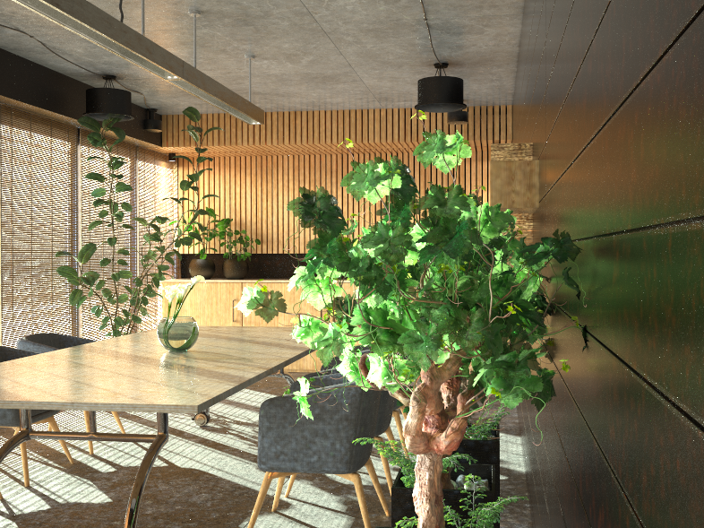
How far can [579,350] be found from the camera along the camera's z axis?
2.02 metres

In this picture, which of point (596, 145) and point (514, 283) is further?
point (514, 283)

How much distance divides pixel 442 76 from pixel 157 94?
142 inches

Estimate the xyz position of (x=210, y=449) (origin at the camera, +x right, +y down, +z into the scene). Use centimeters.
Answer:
(-118, 155, 668)

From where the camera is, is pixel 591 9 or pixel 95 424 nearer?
pixel 591 9

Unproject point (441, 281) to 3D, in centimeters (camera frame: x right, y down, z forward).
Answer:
(23, 4, 205)

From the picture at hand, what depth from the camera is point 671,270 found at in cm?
96

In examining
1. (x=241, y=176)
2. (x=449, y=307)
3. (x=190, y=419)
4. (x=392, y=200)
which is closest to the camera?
(x=449, y=307)

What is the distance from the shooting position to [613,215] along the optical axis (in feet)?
4.74

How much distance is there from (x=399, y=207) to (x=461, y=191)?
0.88ft

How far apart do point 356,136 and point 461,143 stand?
8370 millimetres

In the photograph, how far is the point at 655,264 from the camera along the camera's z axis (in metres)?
1.06

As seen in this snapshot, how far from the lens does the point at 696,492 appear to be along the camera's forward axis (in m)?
0.84

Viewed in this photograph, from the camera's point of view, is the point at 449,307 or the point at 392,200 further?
the point at 392,200

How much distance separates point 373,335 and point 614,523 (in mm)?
715

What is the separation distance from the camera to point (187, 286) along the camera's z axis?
18.7ft

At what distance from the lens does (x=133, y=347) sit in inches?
238

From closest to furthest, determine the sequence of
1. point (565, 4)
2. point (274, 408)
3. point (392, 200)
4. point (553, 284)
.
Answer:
1. point (392, 200)
2. point (565, 4)
3. point (553, 284)
4. point (274, 408)

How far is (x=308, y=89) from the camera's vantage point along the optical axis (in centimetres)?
902

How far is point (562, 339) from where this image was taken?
2.57 metres

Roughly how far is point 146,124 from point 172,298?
509cm

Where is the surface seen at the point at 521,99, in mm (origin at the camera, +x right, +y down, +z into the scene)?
(1399, -1358, 6491)

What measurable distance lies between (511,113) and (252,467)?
5832mm
